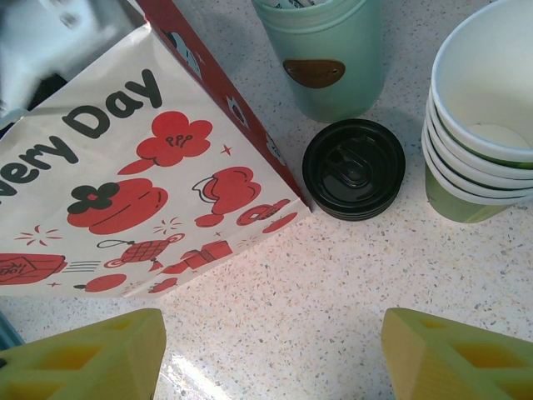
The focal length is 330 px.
Would the horizontal pixel coordinate of the centre be larger than that of the black lid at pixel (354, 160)?
=> no
Suppose a hand presses on the camera-view left side of the black lid and shoves it sideways; will the black lid go away from the gripper or toward the gripper?
=> away from the gripper
